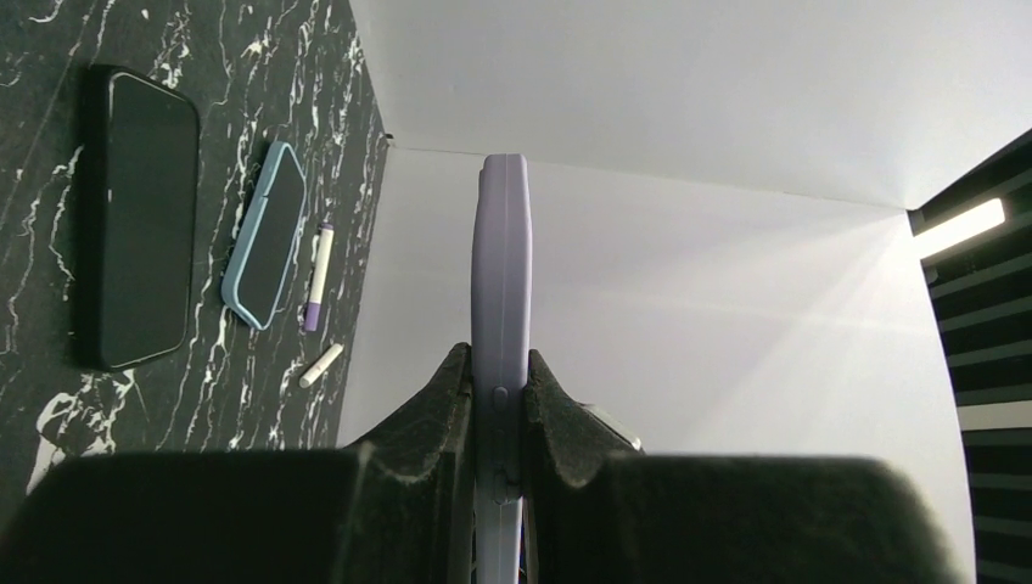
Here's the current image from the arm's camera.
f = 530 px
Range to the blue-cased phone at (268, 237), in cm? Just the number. 43.0
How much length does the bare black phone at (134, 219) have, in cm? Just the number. 14.9
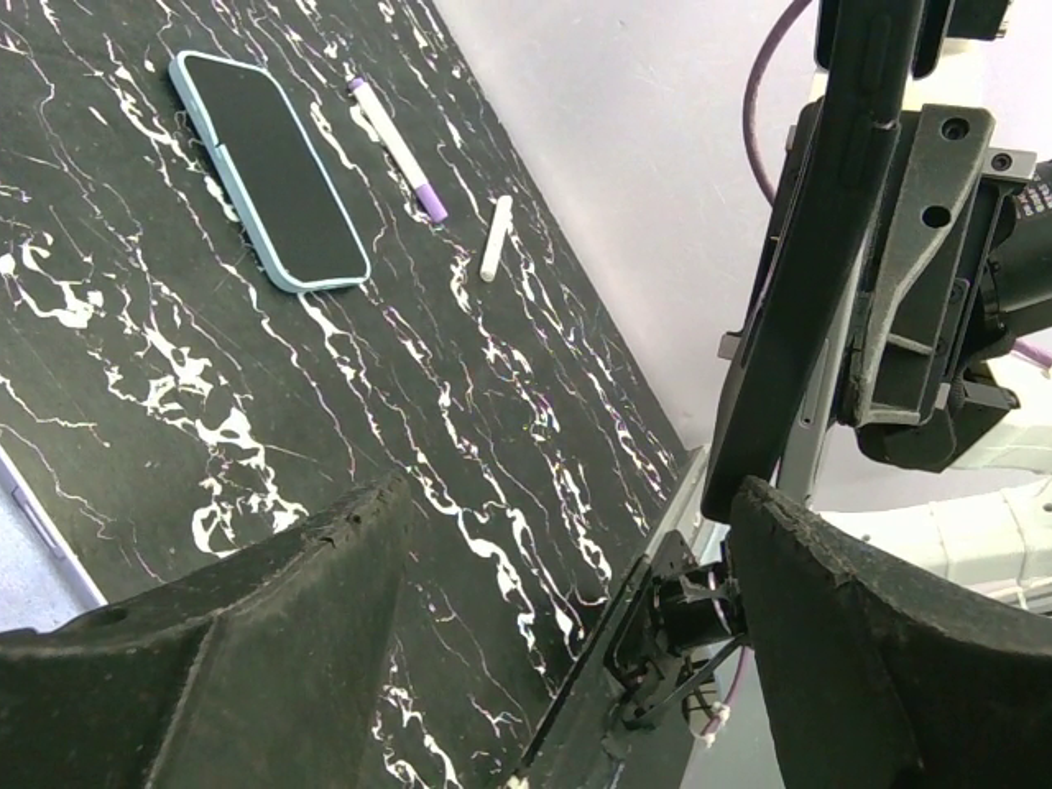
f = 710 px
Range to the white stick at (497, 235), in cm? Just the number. 63.0
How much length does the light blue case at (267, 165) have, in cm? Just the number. 15.4
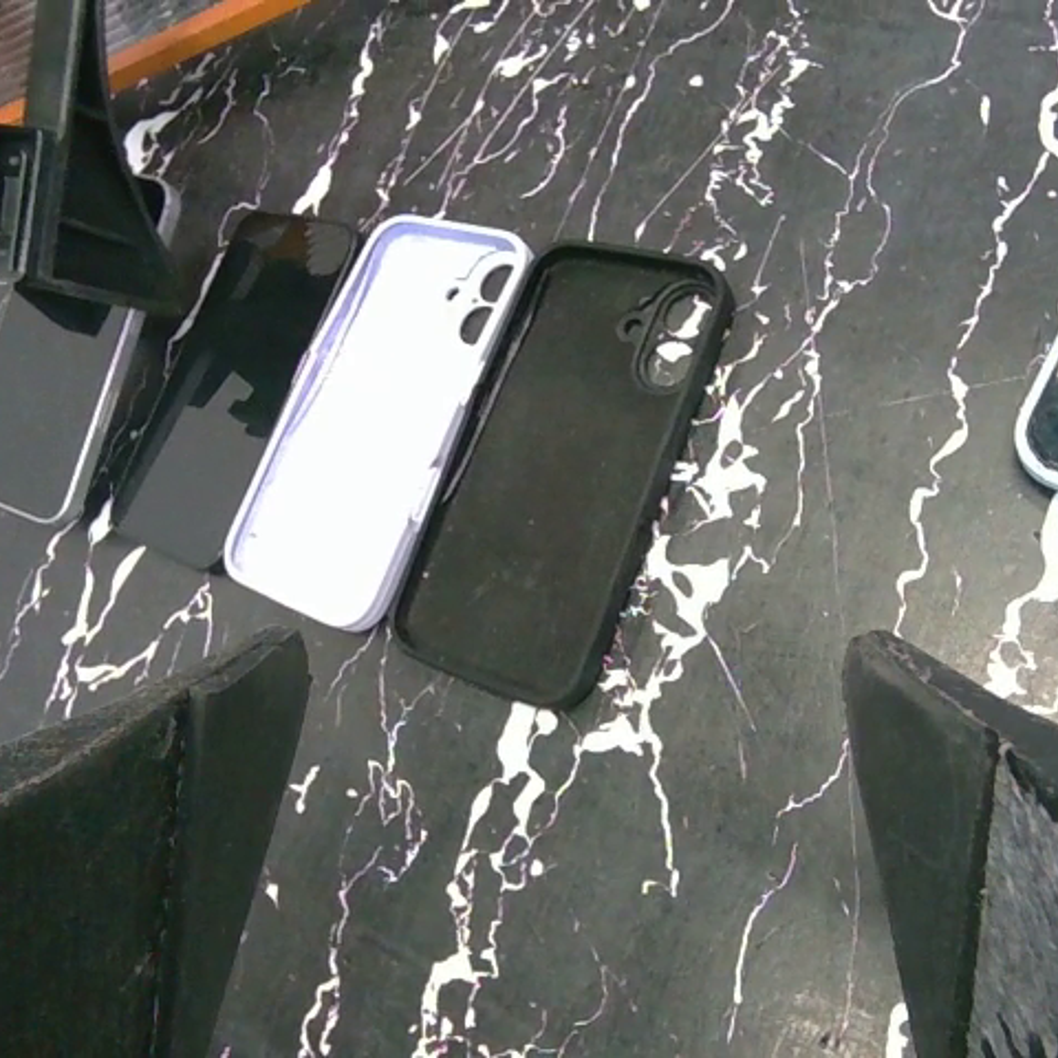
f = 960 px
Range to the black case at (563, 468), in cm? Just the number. 31.2
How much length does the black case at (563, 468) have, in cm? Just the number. 15.3
